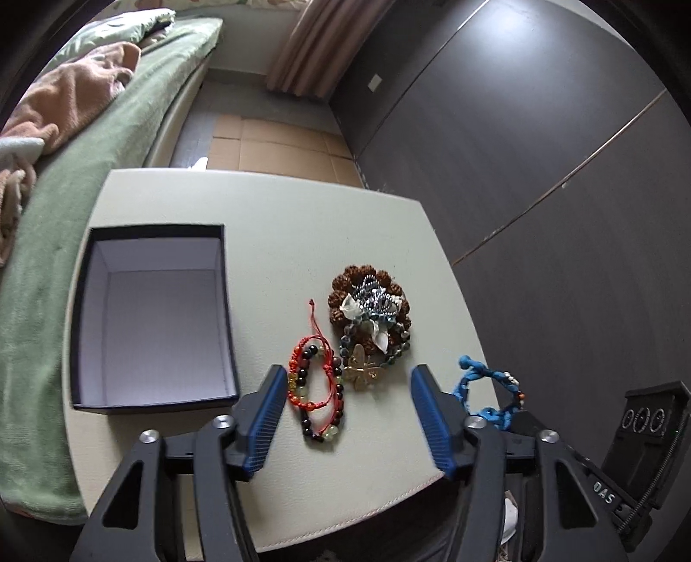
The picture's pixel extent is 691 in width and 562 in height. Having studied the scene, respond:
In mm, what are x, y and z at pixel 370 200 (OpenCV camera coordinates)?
(31, -135, 342)

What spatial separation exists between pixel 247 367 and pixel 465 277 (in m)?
0.684

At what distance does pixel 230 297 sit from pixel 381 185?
0.978 meters

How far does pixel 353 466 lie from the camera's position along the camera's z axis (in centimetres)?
18.4

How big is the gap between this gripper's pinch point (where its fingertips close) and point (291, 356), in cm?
8.8

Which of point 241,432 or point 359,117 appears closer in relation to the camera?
point 241,432

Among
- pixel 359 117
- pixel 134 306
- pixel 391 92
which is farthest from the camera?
pixel 359 117

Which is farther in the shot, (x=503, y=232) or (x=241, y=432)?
(x=503, y=232)

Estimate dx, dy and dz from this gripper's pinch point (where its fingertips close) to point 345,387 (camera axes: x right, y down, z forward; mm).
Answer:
(-2, 38, 84)

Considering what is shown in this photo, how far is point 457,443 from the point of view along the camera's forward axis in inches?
2.71

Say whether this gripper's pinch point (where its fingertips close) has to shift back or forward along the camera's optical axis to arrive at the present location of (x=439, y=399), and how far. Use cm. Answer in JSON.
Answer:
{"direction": "back", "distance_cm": 4.1}

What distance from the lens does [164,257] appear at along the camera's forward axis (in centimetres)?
16.4

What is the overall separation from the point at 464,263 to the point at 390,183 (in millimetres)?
473

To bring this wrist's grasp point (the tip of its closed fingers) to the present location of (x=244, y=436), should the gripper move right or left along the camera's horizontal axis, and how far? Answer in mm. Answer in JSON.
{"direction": "left", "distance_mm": 32}

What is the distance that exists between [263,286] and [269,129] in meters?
1.171

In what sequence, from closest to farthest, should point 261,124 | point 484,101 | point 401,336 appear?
point 401,336 < point 484,101 < point 261,124

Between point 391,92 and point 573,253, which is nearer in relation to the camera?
point 573,253

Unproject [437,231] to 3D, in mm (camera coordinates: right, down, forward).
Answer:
(286, -220, 796)

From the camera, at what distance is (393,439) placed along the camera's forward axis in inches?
8.31

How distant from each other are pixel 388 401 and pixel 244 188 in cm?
26.1

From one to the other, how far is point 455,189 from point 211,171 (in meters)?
0.704

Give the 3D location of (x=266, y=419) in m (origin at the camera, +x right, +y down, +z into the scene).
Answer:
(-0.029, 0.042, 0.085)

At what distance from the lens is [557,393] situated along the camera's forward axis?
0.463 metres

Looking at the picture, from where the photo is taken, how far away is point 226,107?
0.969 metres

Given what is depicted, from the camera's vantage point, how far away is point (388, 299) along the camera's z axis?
24.4cm

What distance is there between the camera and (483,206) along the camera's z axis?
643 millimetres

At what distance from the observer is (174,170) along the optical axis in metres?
0.220
